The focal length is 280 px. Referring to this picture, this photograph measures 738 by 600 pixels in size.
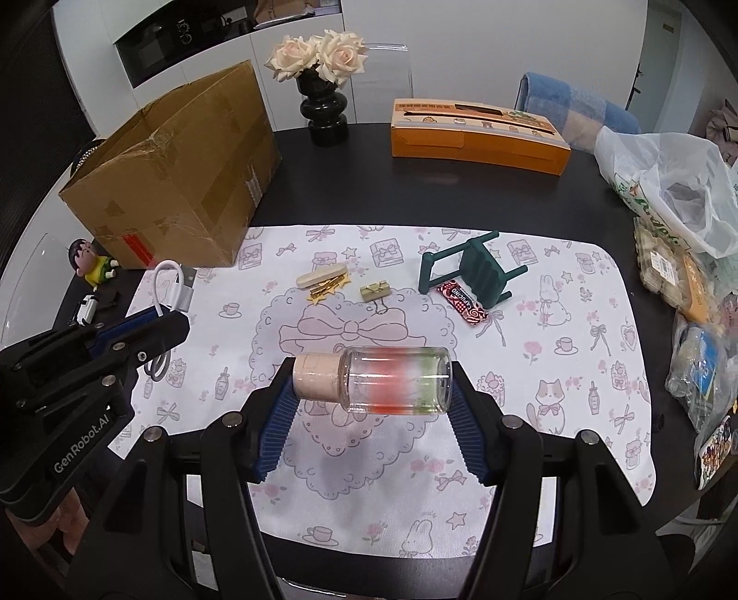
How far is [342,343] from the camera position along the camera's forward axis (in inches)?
11.86

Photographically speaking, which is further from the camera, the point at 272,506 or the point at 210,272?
the point at 210,272

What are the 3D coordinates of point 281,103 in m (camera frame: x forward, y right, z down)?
(1.116, -0.431, -0.920)

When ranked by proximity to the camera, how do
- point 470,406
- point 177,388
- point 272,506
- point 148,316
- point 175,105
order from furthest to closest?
point 175,105
point 177,388
point 272,506
point 148,316
point 470,406

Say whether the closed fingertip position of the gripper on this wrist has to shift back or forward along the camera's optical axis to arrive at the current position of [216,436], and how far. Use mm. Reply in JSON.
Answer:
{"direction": "back", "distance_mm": 67}

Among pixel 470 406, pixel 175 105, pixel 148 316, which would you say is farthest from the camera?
pixel 175 105

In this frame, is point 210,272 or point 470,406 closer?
point 470,406

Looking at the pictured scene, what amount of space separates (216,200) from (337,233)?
0.563 ft

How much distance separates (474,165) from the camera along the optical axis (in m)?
0.45

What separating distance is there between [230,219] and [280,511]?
1.183ft

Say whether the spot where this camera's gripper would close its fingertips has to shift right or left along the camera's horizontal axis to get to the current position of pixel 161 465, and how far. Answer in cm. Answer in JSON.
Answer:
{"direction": "left", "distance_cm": 5.4}

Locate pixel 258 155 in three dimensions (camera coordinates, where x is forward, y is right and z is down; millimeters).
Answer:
(404, -183, -225)

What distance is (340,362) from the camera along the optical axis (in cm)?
10.1

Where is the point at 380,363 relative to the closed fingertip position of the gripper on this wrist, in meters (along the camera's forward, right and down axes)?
(-0.030, 0.003, -0.011)

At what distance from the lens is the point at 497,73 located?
88.1 cm

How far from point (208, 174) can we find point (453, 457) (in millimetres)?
415

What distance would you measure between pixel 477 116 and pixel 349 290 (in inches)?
15.59

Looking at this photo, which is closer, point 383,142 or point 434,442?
point 434,442

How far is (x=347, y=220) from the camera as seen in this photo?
395 mm

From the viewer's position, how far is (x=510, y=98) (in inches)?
38.42

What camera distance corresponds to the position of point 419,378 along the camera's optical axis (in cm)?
9.5

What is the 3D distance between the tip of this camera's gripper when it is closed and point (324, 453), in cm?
17.1

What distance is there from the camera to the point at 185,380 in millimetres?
288

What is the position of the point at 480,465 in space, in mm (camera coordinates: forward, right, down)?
(63, 30, 47)

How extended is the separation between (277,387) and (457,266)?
29.4 centimetres

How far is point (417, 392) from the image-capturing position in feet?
0.31

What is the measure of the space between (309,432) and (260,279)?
204 millimetres
